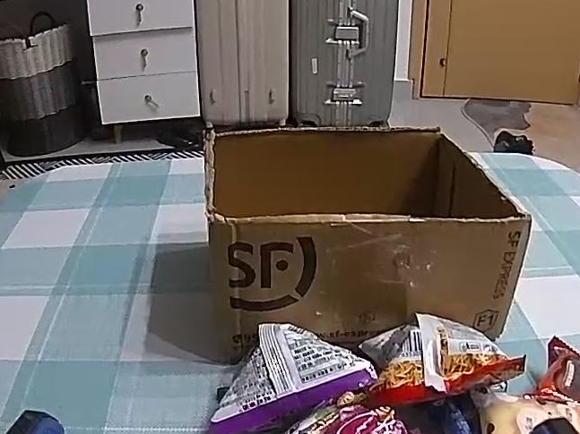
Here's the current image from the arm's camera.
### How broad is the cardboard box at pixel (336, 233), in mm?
I'd say 197 mm.

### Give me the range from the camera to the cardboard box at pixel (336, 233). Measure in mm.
Close to 315 mm.

